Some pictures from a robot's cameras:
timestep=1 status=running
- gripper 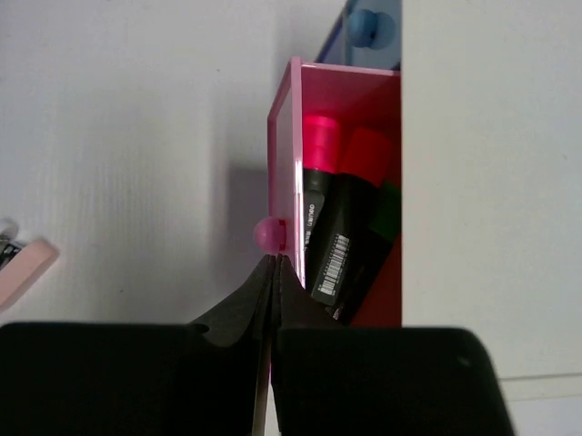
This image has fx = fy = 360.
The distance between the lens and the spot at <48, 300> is 26.4 centimetres.
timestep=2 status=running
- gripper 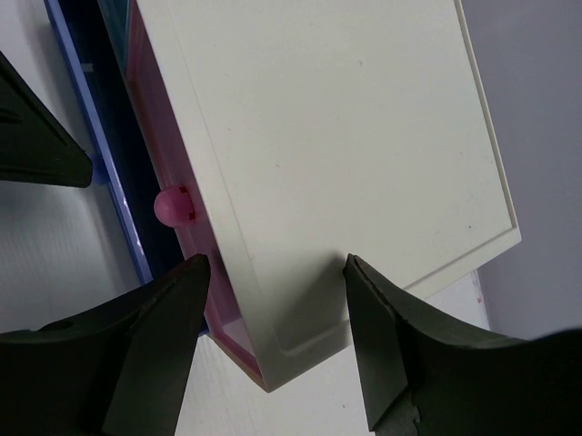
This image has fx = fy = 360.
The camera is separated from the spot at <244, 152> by 13.0 centimetres.
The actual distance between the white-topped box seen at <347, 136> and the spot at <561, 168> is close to 30.7 centimetres.
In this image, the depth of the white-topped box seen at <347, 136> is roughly 15.2 centimetres.
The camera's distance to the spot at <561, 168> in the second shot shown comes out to 34.3 centimetres.
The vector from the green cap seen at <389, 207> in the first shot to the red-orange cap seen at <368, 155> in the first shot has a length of 3.0 centimetres.
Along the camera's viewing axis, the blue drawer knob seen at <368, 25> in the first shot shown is 19.1 centimetres out.
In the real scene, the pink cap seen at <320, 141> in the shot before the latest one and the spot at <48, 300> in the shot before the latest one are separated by 23.5 centimetres, point to point.
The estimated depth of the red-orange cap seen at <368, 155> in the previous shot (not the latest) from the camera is 18.7 centimetres.
